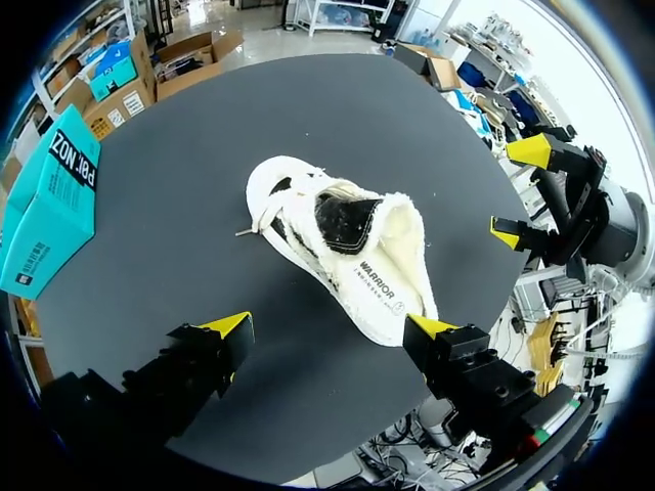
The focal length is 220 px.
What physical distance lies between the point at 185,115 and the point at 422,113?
0.477 metres

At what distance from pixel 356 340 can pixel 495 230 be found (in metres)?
0.194

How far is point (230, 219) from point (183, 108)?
0.269 meters

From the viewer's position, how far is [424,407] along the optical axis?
715 mm

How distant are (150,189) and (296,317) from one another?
269mm

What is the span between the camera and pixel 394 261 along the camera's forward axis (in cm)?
21.4

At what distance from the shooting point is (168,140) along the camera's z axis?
0.252 m

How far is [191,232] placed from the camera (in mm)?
223

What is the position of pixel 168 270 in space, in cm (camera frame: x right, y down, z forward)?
(-19.1, 3.6, 20.3)

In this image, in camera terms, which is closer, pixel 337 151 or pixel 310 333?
pixel 310 333

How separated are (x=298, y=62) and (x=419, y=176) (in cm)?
37.6

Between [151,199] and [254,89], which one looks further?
[254,89]

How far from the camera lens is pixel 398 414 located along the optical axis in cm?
20.2

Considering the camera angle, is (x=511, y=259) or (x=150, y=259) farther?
(x=511, y=259)

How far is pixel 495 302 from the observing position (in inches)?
10.97

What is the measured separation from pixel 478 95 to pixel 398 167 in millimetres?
1074

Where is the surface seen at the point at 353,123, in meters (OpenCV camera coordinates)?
(0.040, -0.196, 0.324)

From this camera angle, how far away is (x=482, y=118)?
0.767 metres

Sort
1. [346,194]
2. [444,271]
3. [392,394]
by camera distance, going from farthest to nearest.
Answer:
[444,271] > [392,394] > [346,194]

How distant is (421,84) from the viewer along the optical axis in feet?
1.461

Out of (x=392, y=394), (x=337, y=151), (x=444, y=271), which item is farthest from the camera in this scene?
(x=337, y=151)

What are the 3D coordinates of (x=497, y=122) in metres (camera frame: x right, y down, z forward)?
(0.860, -0.603, 0.728)

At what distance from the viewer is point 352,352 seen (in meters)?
0.220
